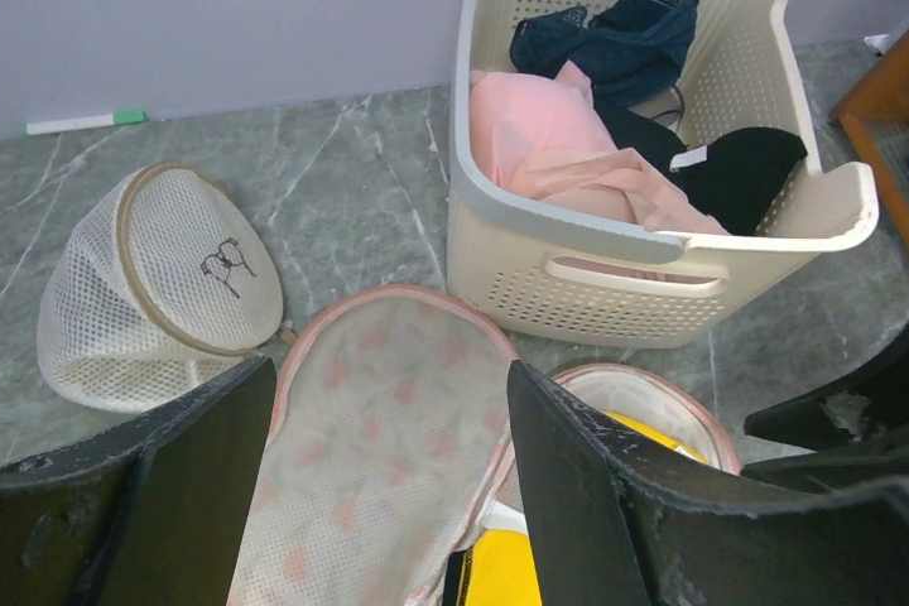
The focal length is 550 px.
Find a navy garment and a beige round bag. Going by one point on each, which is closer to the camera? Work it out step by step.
Navy garment: pixel (628, 49), depth: about 49.5 cm
Beige round bag: pixel (163, 306), depth: about 36.8 cm
Comparison: 36.8 < 49.5
Closer: beige round bag
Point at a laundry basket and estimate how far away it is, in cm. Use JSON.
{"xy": [530, 246], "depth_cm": 35.4}
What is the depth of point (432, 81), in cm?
62.6
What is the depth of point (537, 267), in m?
0.38
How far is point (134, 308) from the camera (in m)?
0.37
